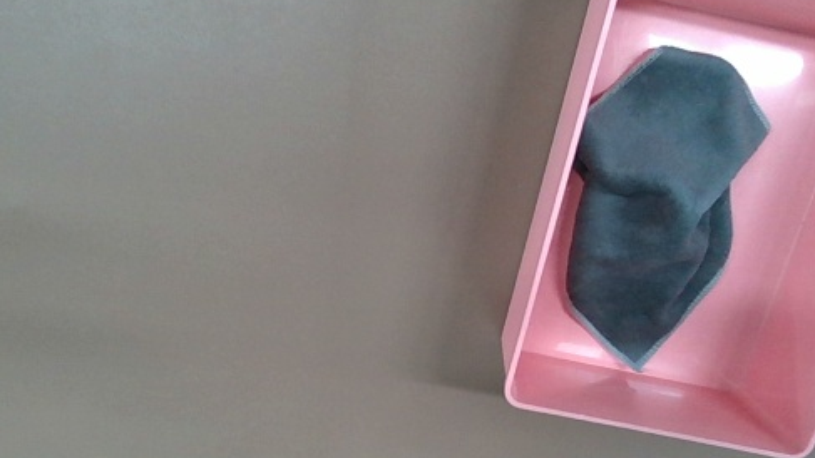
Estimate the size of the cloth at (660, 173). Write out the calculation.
Actual size ≈ 24.5 cm
Edges: (606, 345), (699, 54)
Size in the image = sqrt((699 - 606)^2 + (345 - 54)^2) = 305 px
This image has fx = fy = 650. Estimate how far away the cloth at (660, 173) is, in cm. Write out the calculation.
Depth = focal length * actual size / size in the image = 650 * 24.5 / 305 = 52.2 cm
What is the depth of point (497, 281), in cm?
56.4
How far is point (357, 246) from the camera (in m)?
0.557
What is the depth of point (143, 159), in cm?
54.2
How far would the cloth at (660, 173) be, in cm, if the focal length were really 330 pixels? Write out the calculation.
Depth = focal length * actual size / size in the image = 330 * 24.5 / 305 = 26.5 cm
